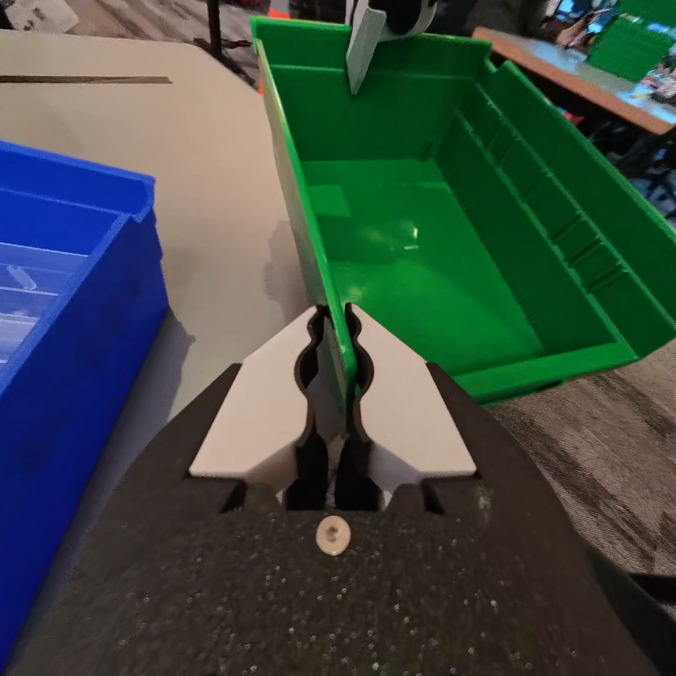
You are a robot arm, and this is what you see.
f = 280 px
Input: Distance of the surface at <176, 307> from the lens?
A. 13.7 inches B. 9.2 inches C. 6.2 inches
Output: B
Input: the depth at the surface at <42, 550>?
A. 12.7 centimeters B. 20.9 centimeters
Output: A
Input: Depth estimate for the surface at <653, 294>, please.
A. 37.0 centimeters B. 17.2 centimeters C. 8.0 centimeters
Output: B
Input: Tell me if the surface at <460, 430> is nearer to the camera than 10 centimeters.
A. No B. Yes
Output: B
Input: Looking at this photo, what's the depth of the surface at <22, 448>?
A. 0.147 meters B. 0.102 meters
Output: B
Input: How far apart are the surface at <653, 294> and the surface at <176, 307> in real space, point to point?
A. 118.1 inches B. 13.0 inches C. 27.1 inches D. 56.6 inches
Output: B
